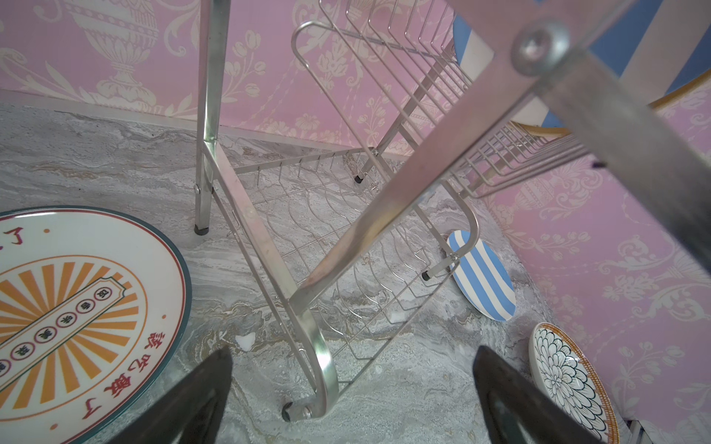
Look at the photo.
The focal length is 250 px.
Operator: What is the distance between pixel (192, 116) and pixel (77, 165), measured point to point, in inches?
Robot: 6.9 in.
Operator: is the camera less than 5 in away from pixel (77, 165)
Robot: No.
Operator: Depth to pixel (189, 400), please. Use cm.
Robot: 7.0 cm.
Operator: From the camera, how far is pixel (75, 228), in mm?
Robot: 248 mm.
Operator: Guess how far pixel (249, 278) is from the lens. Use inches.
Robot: 12.6 in.
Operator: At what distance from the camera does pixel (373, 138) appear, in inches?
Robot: 24.6 in.
